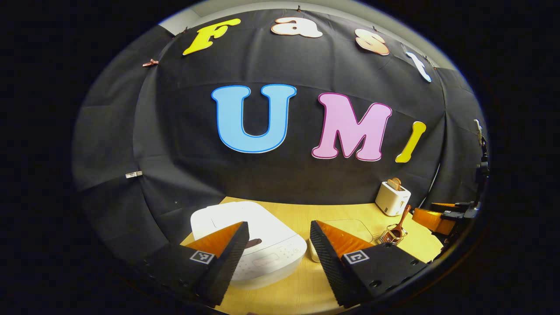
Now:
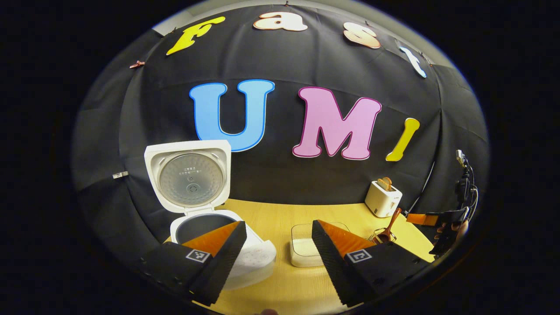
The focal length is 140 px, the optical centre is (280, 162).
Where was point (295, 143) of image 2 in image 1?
[314, 145]
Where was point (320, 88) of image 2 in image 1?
[338, 94]
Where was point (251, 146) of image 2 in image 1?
[273, 148]
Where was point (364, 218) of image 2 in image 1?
[375, 216]
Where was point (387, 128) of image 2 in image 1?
[397, 131]
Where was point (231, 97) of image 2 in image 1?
[254, 100]
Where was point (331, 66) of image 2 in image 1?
[346, 73]
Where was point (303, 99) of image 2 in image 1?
[323, 104]
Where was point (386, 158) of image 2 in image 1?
[396, 160]
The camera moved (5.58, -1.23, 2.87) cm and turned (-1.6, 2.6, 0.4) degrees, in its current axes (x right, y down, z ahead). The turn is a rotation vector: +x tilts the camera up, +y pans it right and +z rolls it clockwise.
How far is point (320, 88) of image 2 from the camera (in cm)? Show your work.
In image 1: (338, 94)
Lens distortion: too large to triangulate
Estimated depth ≈ 42.4 cm
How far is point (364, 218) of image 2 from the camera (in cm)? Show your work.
In image 1: (375, 216)
Lens distortion: too large to triangulate
Estimated depth ≈ 58.5 cm
